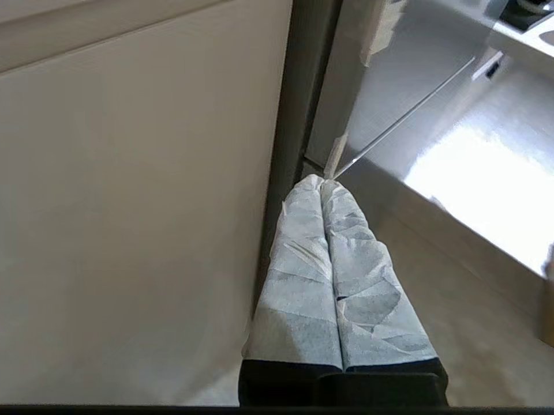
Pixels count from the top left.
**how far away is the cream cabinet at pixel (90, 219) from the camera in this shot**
Around 0.372 m.

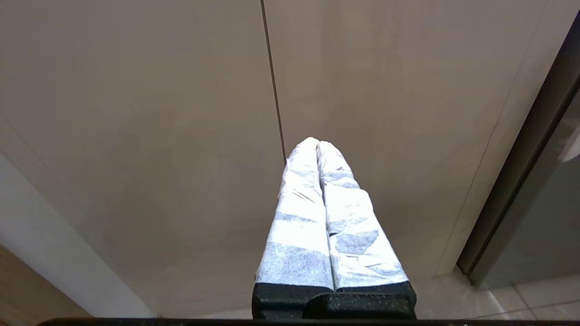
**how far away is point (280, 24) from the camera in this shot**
Around 0.456 m.

